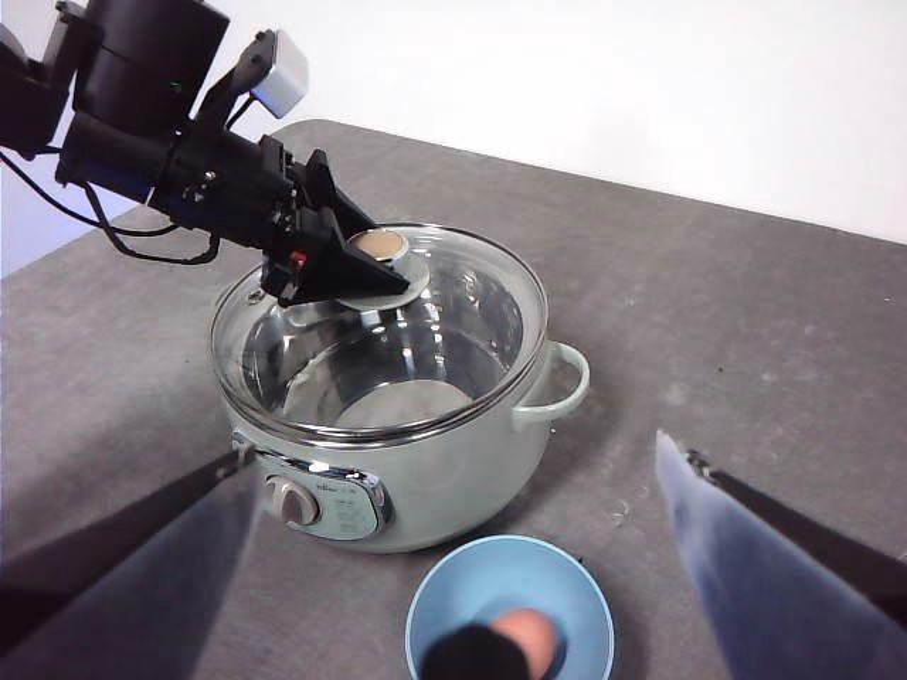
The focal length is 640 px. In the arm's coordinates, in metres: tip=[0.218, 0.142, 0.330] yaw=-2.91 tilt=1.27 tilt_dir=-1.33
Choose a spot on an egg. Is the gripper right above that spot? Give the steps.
Egg: at (523, 632)
Where the gripper would land: below the picture
Error right in the picture ≈ 0.029 m
Error up in the picture ≈ 0.102 m
Picture right, in the arm's axes = (cos(yaw), sin(yaw)) = (cos(-2.91), sin(-2.91)) = (-0.973, -0.230)
Picture up, in the arm's axes = (-sin(yaw), cos(yaw)) = (0.230, -0.973)
Move = error right × picture right + error up × picture up = 0.029 × (-0.973, -0.230) + 0.102 × (0.230, -0.973) = (-0.005, -0.106) m
New position = tip + move = (0.218, 0.142) + (-0.005, -0.106) = (0.213, 0.036) m
Distance to move = √((-0.005)² + (-0.106)²) = 0.106 m
Lined up (within 0.02 m)? 0.106 ≥ 0.02, so no
